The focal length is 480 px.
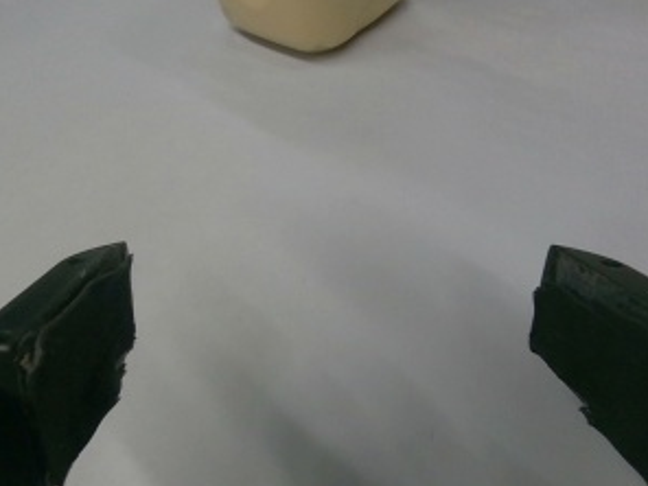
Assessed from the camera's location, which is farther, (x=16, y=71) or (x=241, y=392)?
(x=16, y=71)

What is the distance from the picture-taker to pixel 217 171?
19.5 centimetres

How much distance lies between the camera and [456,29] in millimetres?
237

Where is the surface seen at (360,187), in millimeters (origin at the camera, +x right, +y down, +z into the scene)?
(13, -21, 181)

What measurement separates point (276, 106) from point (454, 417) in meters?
0.150

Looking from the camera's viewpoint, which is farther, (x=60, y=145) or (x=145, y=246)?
(x=60, y=145)

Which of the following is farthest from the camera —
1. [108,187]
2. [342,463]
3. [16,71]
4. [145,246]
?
[16,71]

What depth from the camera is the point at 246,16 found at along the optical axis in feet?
0.775

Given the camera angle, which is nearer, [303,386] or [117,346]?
[117,346]

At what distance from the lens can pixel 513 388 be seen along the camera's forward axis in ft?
0.431

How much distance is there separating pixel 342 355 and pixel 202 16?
0.752ft

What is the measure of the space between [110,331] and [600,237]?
0.148 metres

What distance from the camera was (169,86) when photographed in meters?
0.236

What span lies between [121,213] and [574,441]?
168mm

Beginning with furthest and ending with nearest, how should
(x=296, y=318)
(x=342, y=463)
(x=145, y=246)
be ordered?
(x=145, y=246)
(x=296, y=318)
(x=342, y=463)

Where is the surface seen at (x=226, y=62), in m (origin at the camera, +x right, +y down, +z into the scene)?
(-0.051, -0.094, 0.244)

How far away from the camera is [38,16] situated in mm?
305

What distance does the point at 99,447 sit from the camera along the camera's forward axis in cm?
13.1

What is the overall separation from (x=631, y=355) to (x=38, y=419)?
3.30 inches

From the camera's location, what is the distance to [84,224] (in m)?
0.184

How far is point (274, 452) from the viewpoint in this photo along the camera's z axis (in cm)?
12.6

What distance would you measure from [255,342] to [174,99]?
5.54 inches

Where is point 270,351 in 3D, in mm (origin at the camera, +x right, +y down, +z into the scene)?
(-17, 33, 144)
